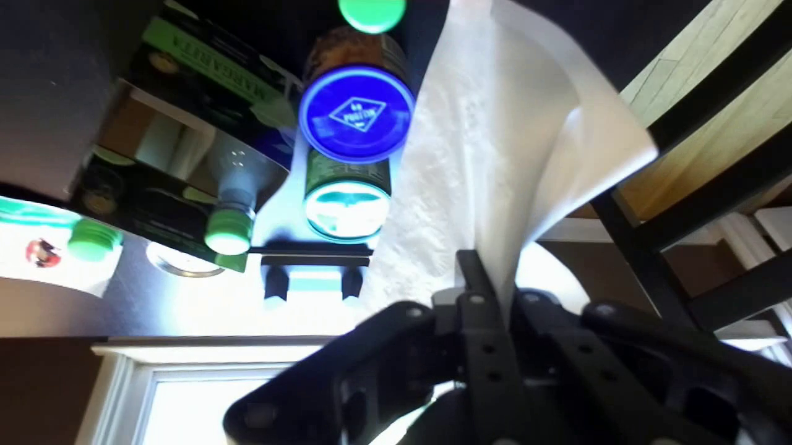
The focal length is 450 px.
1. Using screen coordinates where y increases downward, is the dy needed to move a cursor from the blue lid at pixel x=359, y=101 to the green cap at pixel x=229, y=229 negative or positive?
positive
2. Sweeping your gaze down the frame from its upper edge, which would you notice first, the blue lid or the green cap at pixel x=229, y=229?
the blue lid
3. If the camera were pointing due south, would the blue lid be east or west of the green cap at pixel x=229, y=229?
west
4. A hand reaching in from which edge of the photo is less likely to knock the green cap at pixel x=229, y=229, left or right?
right
